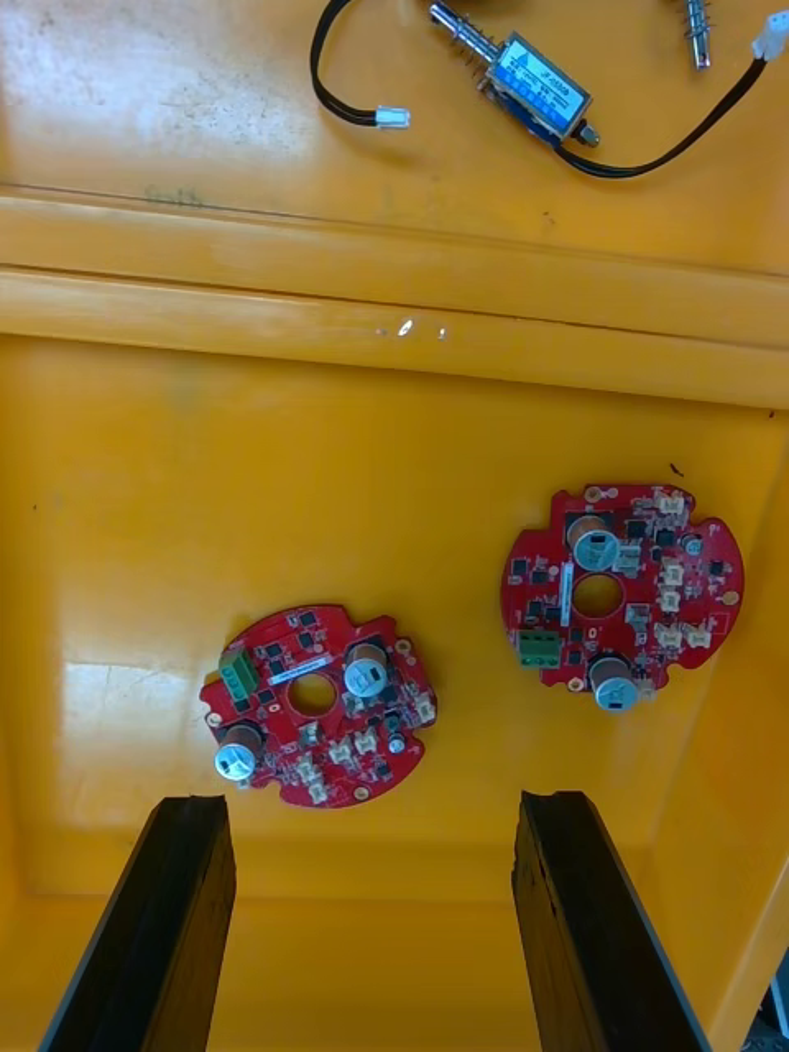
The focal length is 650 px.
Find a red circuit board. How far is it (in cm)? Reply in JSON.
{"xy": [295, 750], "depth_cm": 26.5}
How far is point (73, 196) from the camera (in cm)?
20.0
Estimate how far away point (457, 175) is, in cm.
20.3
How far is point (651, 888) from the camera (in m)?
0.310
